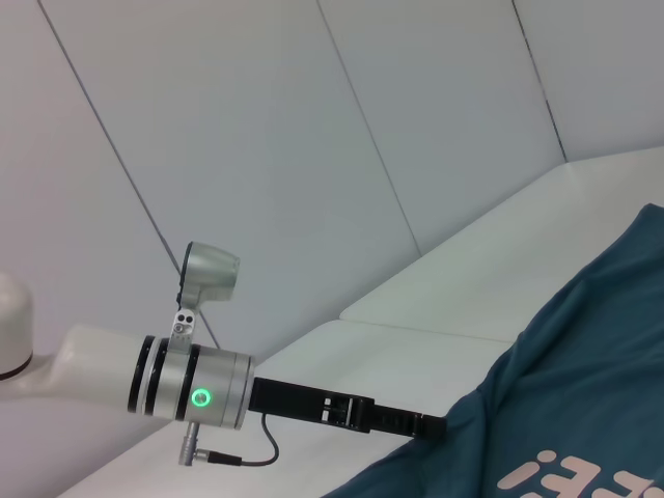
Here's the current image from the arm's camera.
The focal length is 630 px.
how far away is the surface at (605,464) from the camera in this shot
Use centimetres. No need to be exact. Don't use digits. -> forty-three centimetres
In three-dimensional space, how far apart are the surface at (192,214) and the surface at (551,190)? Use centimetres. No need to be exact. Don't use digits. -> sixty-two centimetres
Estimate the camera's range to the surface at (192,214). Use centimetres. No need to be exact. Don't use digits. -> ninety centimetres
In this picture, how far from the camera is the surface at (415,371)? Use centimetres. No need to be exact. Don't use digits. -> sixty-nine centimetres
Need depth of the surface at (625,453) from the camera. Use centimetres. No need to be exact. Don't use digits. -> forty-three centimetres
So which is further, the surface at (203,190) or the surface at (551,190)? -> the surface at (551,190)
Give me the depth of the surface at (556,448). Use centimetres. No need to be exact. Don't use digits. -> forty-seven centimetres
